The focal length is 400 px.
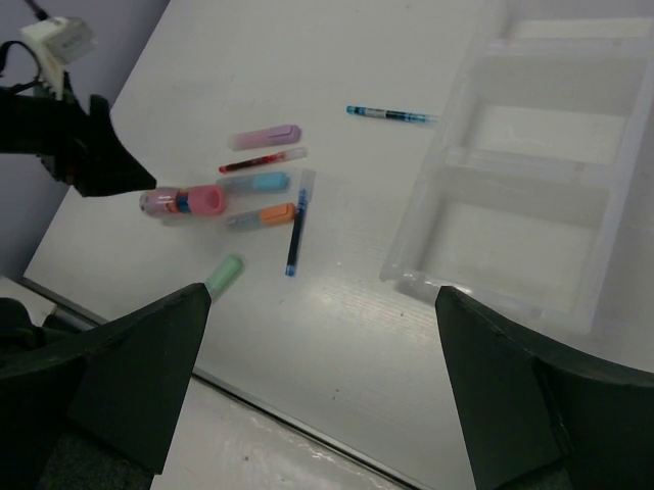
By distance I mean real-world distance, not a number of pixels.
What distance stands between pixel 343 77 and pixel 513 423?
1.777 feet

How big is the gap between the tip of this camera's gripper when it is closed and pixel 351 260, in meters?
0.30

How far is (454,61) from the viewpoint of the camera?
487 mm

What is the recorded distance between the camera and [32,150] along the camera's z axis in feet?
1.25

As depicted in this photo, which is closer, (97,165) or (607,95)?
(607,95)

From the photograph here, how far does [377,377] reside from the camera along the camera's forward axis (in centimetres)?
39.5

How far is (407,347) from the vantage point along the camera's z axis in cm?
39.3

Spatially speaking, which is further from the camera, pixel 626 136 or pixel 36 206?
pixel 36 206

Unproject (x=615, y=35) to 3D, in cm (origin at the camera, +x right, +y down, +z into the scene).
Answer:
(29.1, -21.5, 41.3)

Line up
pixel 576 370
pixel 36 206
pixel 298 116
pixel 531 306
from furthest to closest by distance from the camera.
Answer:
1. pixel 36 206
2. pixel 298 116
3. pixel 531 306
4. pixel 576 370

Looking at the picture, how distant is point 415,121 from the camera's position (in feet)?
1.57

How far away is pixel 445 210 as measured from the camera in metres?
0.42

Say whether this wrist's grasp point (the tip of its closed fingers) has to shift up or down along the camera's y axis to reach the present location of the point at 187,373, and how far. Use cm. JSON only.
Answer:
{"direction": "down", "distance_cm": 2.4}

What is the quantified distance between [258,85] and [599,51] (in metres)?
0.46

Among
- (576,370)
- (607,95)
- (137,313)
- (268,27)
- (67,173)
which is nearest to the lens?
(576,370)

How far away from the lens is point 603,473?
0.06m

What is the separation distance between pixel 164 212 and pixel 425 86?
39.4 centimetres

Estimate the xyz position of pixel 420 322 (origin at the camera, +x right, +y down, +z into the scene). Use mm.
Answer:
(83, 79, 396)

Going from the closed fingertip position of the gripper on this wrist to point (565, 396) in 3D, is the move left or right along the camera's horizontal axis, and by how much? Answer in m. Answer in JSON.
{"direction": "right", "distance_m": 0.044}

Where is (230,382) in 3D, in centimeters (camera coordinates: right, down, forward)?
(-12.2, 16.2, 46.3)

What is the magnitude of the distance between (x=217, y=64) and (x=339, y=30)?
23.4 cm

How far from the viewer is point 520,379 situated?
8.2 cm

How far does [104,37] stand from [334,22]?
0.52 m

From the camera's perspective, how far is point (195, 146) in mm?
638

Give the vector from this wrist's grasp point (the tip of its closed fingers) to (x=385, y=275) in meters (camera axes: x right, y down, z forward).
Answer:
(0.054, 0.013, 0.239)

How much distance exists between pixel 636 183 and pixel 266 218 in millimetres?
389

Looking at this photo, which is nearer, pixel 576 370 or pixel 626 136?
pixel 576 370
